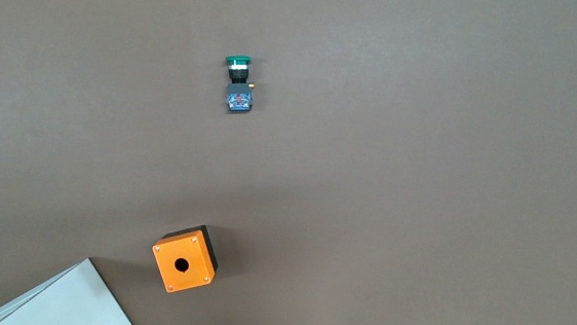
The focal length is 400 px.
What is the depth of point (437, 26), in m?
0.576
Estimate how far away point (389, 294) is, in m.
0.663
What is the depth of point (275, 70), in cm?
59.9
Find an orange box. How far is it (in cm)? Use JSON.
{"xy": [187, 263], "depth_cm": 61.0}
